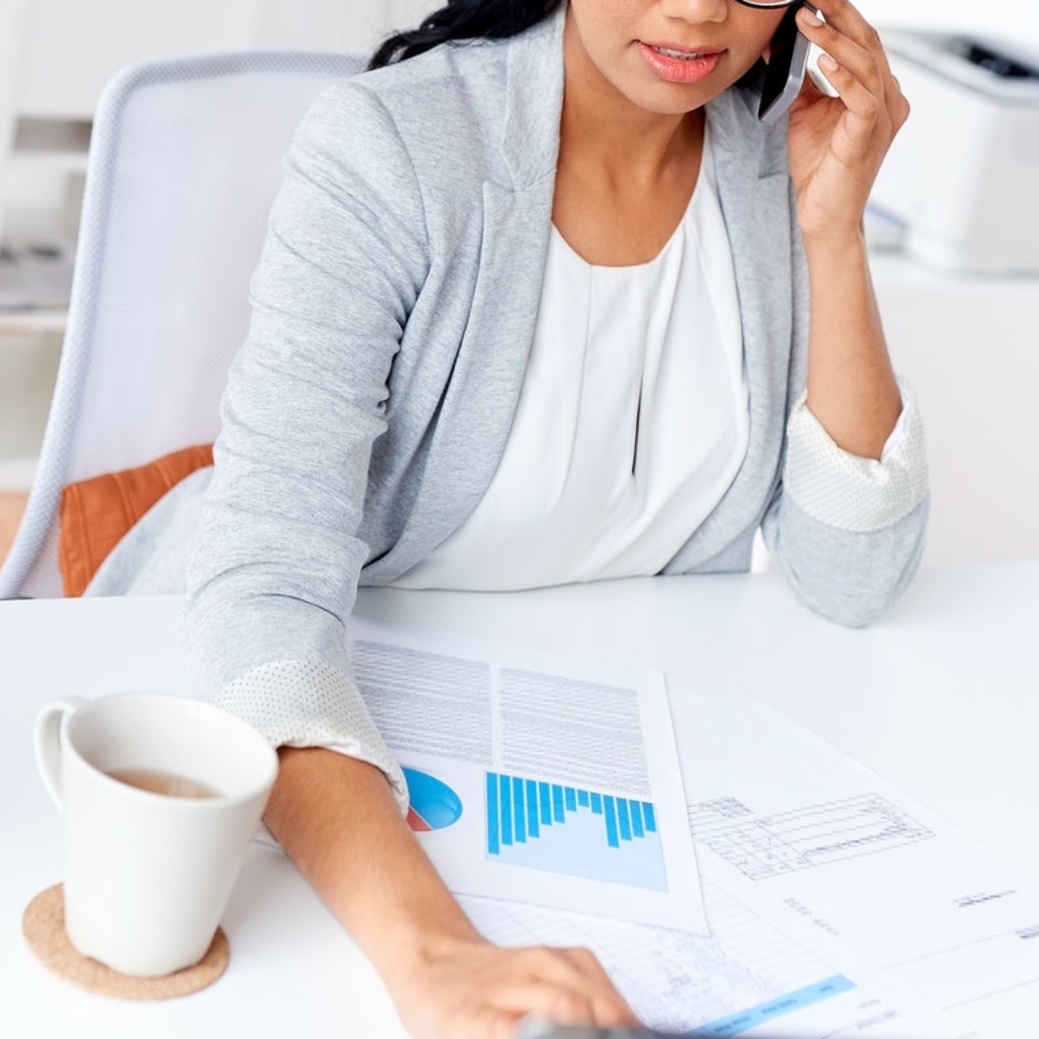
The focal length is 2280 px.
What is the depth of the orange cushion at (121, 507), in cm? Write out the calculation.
Edge pixels: (212, 444), (64, 593)
Physical size: about 13.8 cm
Size in pixels = sqrt((212 - 64)^2 + (593 - 444)^2) = 210 px
Distance from the camera = focal length * physical size / size in pixels = 2280 * 13.8 / 210 = 149.8 cm
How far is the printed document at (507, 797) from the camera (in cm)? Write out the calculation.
Edge pixels: (356, 626), (703, 927)
Physical size: about 22.8 cm
Size in pixels = sqrt((703 - 356)^2 + (927 - 626)^2) = 459 px
Distance from the camera = focal length * physical size / size in pixels = 2280 * 22.8 / 459 = 113.3 cm
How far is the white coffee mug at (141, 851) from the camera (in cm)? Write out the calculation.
Edge pixels: (155, 693), (155, 977)
Physical size: about 11.4 cm
Size in pixels = 977 - 693 = 284 px
Distance from the camera = focal length * physical size / size in pixels = 2280 * 11.4 / 284 = 91.5 cm
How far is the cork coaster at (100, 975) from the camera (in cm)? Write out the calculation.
Edge pixels: (21, 921), (224, 974)
Physical size: about 8.5 cm
Size in pixels = sqrt((224 - 21)^2 + (974 - 921)^2) = 210 px
Distance from the camera = focal length * physical size / size in pixels = 2280 * 8.5 / 210 = 92.3 cm
